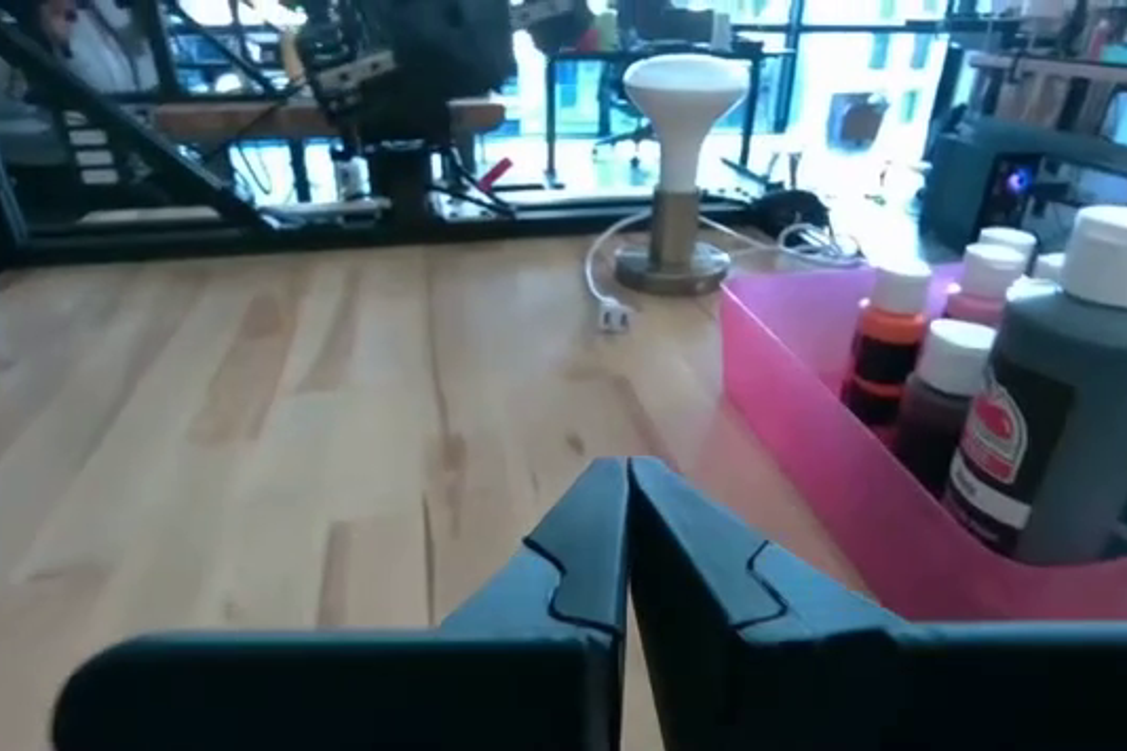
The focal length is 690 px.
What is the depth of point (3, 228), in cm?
59.3
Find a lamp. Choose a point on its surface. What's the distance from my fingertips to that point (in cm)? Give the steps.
Where the fingertips would meet: pixel (639, 489), depth ≈ 10.9 cm
Lamp: pixel (686, 87), depth ≈ 49.6 cm
Ahead = object depth − fingertip depth = 49.6 − 10.9 = 38.7 cm
Right of the fingertips ≈ 7.2 cm
Down from the fingertips ≈ -22.5 cm
Straight-line distance = √(ahead² + right² + down²) = √(38.7² + 7.2² + (-22.5)²) = 45.3 cm
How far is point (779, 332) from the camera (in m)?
0.428
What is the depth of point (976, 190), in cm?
317.7
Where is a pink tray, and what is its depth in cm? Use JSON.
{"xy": [940, 579], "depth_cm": 23.6}
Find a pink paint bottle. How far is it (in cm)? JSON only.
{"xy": [995, 264], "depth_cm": 35.6}
